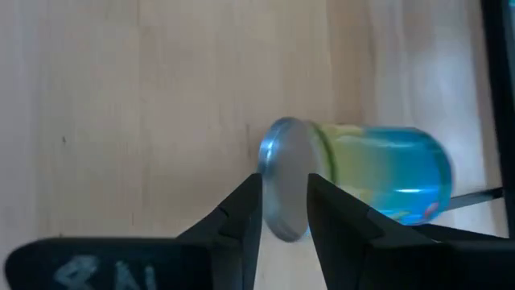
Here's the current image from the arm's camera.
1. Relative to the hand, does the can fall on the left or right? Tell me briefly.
Going by the photo, right.
